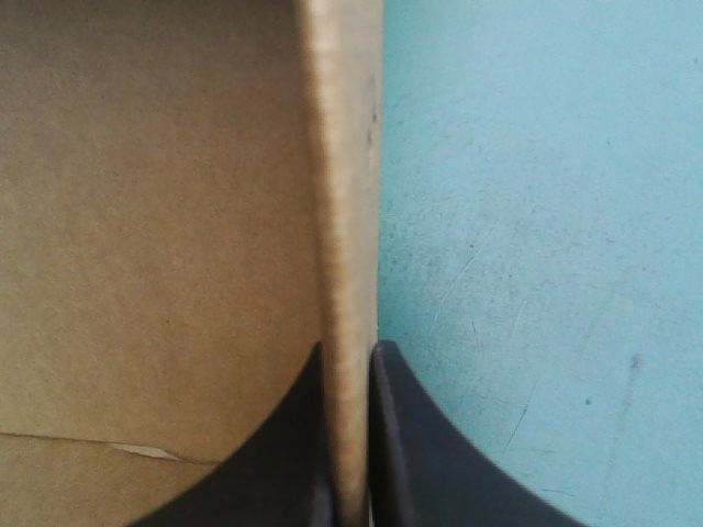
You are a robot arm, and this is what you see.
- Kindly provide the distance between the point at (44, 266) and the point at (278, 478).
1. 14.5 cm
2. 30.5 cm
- 1
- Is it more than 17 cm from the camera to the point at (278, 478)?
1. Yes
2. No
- 2
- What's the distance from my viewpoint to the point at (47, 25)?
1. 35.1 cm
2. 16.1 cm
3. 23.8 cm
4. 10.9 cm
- 2
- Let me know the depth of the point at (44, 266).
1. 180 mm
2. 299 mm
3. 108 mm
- 1
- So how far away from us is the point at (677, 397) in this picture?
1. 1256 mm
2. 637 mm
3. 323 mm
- 3
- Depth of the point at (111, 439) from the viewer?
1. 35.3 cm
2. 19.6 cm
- 2
